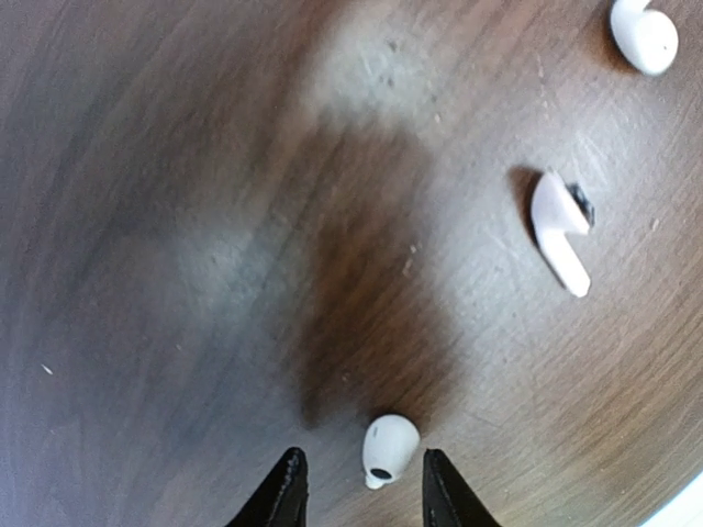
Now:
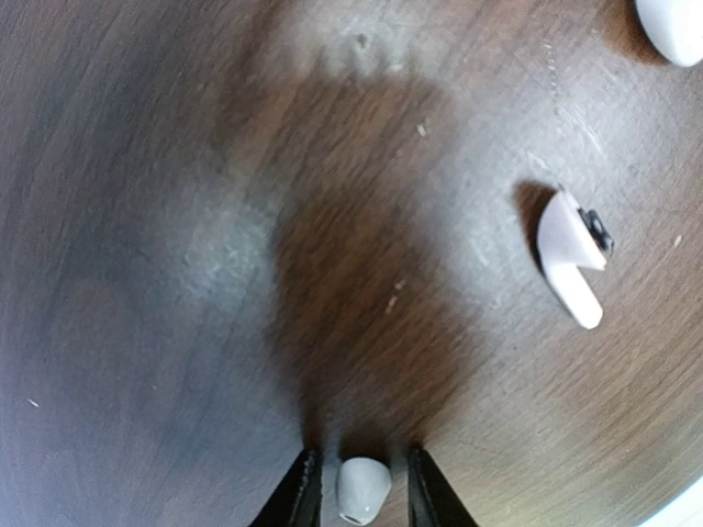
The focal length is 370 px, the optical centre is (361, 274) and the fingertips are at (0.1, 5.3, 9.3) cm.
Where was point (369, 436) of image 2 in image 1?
[380, 401]
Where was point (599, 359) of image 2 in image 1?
[590, 333]
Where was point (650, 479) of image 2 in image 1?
[645, 474]
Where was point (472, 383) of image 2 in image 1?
[476, 349]
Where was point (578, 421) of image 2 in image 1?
[573, 397]
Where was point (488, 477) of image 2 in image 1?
[489, 454]
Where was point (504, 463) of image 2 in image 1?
[505, 439]
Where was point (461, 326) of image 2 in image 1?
[467, 290]
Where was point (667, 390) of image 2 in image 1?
[656, 373]
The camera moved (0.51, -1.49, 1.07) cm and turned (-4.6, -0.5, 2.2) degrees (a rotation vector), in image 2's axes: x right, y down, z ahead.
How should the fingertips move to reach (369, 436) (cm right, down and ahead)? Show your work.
In image 1: (380, 401)
Lens distortion: too large to triangulate
Depth by eye ≈ 8.8 cm
Right of the camera ≈ 0.2 cm
Down from the camera ≈ 4.1 cm
From the fingertips = (right, down, depth) − fingertips = (0.2, 4.1, 8.8) − (0.1, 5.3, 9.3) = (0.1, -1.2, -0.5) cm
Would the fingertips close on that exact spot? maybe
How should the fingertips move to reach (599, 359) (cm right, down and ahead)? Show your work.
In image 1: (590, 333)
Lens distortion: too large to triangulate
Depth by eye ≈ 7.9 cm
Right of the camera ≈ 6.1 cm
Down from the camera ≈ 2.2 cm
From the fingertips = (right, down, depth) − fingertips = (6.1, 2.2, 7.9) − (0.1, 5.3, 9.3) = (6.0, -3.1, -1.4) cm
Would the fingertips close on that exact spot? no
